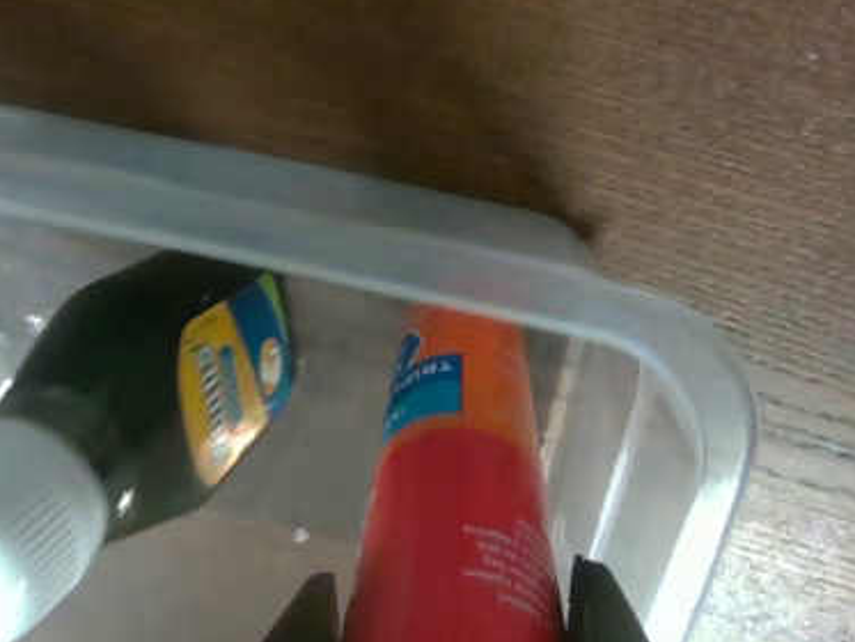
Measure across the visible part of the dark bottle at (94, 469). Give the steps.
Physical size ≈ 3.5 cm
Endpoints: (12, 380), (148, 526)
Size in pixels = √((148 - 12)² + (526 - 380)²) = 200 px
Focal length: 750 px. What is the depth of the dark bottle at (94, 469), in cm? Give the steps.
Distance from the camera = focal length × physical size / size in pixels = 750 × 3.5 / 200 = 13.1 cm
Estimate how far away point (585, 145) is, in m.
0.183
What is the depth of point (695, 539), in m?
0.103
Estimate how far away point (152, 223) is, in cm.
9.9
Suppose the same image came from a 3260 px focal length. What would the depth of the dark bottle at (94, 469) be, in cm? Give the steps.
Distance from the camera = focal length × physical size / size in pixels = 3260 × 3.5 / 200 = 57.0 cm
